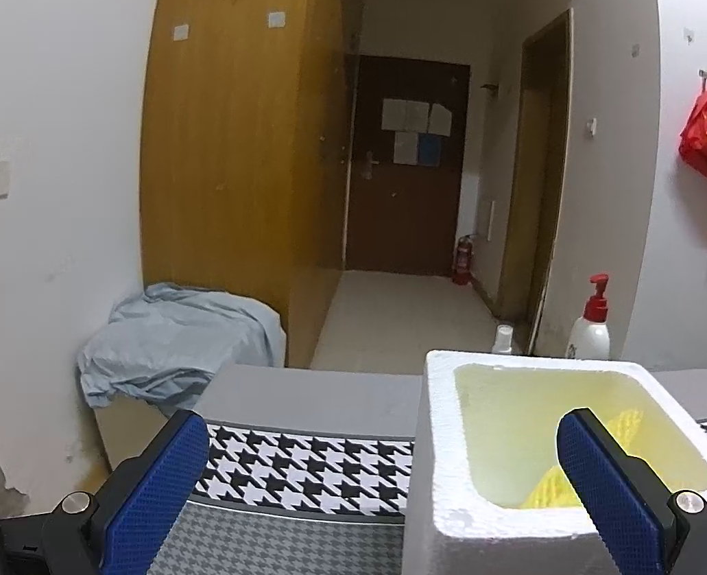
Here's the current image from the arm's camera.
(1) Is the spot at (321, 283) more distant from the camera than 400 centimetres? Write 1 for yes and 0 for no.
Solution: 0
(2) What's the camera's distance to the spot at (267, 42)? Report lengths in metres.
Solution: 1.238 metres.
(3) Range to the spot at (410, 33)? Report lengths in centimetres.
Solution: 339.4 centimetres.
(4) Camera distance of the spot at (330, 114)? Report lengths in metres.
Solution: 2.205 metres.
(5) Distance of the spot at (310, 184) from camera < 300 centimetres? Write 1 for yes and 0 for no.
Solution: 1
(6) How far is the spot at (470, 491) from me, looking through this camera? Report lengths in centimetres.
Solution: 16.3 centimetres.
